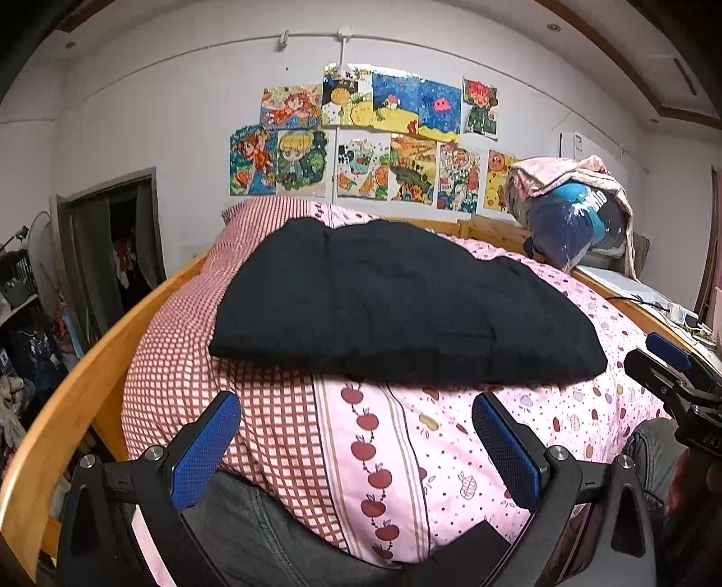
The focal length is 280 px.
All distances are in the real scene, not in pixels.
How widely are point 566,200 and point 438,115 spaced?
0.858 metres

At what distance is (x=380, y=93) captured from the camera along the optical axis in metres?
1.056

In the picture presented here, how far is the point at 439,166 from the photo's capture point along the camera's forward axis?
1261mm

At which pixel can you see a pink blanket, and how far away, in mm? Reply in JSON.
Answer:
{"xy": [568, 174], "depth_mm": 622}

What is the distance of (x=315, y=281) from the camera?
0.807ft

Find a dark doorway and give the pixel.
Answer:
[113, 252]

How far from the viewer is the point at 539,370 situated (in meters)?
0.280

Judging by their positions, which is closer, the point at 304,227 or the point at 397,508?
the point at 397,508

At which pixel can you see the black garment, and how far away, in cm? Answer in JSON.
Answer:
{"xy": [397, 307], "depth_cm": 24.0}

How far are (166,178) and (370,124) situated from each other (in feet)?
3.576

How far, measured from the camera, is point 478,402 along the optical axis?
0.103 metres

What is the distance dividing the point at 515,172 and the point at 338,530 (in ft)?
3.749

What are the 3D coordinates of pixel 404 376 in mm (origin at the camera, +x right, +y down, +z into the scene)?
(43, 56, 243)

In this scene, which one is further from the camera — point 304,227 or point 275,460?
point 304,227

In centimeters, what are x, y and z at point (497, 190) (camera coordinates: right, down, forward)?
(80.6, -70.2, 134.2)

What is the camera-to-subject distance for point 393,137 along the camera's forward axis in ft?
3.858

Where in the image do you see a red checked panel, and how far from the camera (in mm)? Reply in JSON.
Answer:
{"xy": [180, 361], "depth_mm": 235}

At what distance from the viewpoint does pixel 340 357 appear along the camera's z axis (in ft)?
0.716

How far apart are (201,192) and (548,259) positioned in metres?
1.549

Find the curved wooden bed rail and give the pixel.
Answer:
(67, 406)

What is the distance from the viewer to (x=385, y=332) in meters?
0.229

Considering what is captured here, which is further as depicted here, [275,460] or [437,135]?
[437,135]

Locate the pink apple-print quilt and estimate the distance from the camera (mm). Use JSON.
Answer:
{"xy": [451, 451], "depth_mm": 202}
